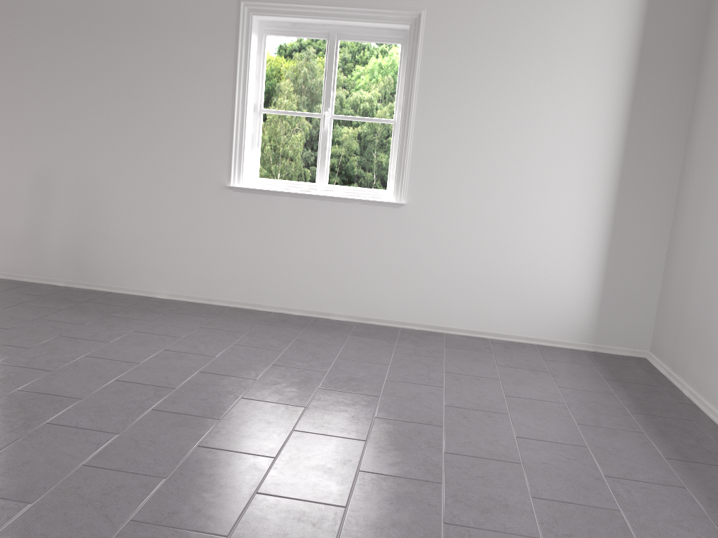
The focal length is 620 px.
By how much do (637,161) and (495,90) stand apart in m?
1.00

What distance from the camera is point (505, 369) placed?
11.7ft

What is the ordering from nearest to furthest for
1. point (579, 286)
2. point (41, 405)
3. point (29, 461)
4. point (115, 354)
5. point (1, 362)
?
point (29, 461) < point (41, 405) < point (1, 362) < point (115, 354) < point (579, 286)

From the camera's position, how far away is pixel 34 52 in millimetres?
4375

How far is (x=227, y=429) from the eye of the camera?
8.10 ft

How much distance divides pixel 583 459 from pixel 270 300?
2.51 m

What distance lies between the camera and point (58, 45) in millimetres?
4344

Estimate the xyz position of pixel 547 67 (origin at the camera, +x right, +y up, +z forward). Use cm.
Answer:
(119, 127, 392)

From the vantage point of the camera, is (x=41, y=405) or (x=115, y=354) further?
(x=115, y=354)

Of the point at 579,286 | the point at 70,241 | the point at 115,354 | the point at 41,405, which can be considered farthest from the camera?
the point at 70,241

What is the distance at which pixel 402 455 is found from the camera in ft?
7.81

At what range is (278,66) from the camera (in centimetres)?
437

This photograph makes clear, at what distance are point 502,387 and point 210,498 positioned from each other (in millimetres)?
1801

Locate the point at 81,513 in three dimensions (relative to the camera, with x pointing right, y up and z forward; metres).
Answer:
(-0.81, -0.72, 1.82)

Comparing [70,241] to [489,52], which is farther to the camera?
[70,241]

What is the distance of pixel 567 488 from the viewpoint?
2240 mm

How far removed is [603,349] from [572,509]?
225cm

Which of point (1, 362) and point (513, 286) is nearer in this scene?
point (1, 362)

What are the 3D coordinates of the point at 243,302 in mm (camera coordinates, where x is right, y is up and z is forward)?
(-823, -238, 4438)

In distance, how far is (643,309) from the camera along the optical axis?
406 cm

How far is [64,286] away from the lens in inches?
181

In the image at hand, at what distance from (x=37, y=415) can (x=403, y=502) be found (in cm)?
148

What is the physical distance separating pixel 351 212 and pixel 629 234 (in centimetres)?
181
